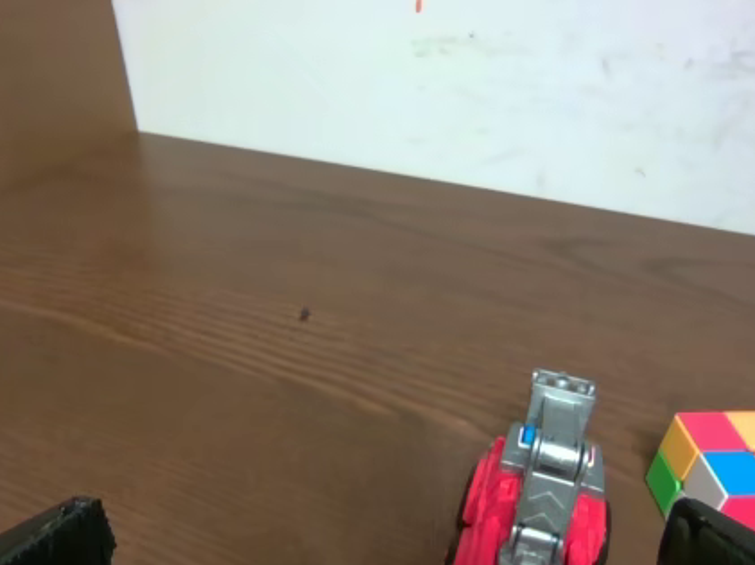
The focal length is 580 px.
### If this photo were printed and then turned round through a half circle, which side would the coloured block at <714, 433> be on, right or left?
left

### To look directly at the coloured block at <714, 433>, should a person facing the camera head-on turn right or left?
left

